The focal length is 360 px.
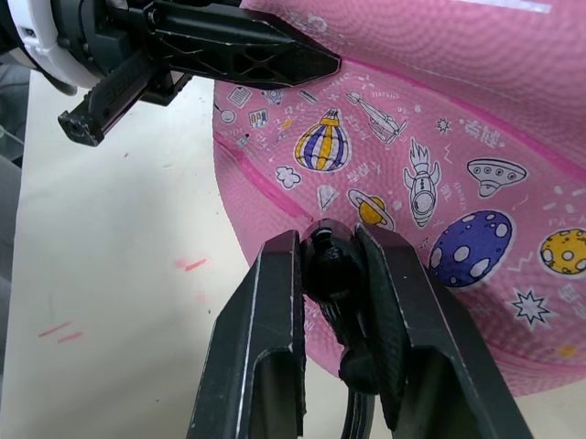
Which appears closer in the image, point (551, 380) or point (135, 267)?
point (551, 380)

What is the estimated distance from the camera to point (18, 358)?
0.23 m

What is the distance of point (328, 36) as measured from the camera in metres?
0.12

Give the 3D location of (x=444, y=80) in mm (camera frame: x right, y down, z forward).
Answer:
(40, -36, 95)

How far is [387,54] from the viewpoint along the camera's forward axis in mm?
104

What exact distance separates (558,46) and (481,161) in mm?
34

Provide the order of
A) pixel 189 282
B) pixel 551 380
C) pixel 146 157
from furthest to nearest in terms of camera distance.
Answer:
pixel 146 157
pixel 189 282
pixel 551 380

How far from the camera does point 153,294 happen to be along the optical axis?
23.9 cm

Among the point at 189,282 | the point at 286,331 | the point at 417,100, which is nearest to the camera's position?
the point at 286,331

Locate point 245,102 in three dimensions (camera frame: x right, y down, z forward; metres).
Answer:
(-0.021, -0.051, 0.160)

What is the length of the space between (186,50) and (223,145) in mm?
42

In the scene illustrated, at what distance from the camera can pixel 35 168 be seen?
341mm

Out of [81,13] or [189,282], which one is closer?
[81,13]

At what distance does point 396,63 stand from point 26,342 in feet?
0.94

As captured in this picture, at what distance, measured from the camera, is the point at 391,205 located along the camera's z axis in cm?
11.5

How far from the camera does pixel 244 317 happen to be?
66mm

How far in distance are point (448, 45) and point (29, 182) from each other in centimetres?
37.8

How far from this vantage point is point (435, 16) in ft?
0.27

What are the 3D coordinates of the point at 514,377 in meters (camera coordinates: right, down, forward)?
(0.053, 0.039, 0.085)

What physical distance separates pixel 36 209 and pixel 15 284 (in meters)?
0.07

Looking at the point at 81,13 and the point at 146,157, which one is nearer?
the point at 81,13

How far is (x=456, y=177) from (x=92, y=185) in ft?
1.00

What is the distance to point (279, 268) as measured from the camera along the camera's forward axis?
2.97 inches
